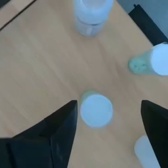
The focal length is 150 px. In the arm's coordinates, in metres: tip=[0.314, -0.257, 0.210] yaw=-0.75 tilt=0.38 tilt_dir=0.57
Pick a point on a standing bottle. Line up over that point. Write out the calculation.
Standing bottle: at (96, 110)
Where the gripper would land: (104, 106)
Offset right in the image ≈ -0.007 m
Offset up in the image ≈ -0.003 m
Image right, in the arm's axes = (cos(yaw), sin(yaw)) = (cos(-0.75), sin(-0.75)) = (0.732, -0.682)
Image up, in the arm's axes = (-sin(yaw), cos(yaw)) = (0.682, 0.732)
Move = offset right * image right + offset up * image up = -0.007 * (0.732, -0.682) + (-0.003) * (0.682, 0.732) = (-0.007, 0.003) m
Goal = tip + move = (0.314, -0.257) + (-0.007, 0.003) = (0.307, -0.254) m
Length of the move = sqrt((-0.007)^2 + 0.003^2) = 0.008 m
Lined up already (within 0.02 m)? 0.008 < 0.02, so yes
